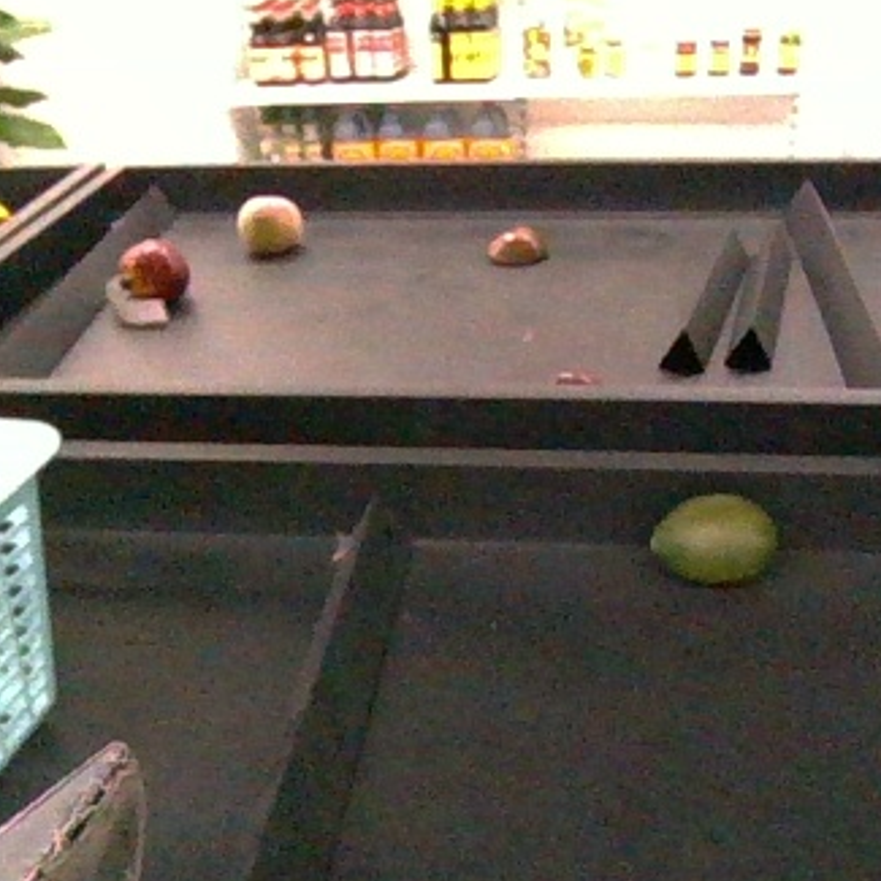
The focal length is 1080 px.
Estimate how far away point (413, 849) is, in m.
0.606
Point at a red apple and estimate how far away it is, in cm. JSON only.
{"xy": [155, 272], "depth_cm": 118.5}
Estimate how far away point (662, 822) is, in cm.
61.6
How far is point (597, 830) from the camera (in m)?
0.614
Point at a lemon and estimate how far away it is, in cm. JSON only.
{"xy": [716, 538], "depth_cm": 78.5}
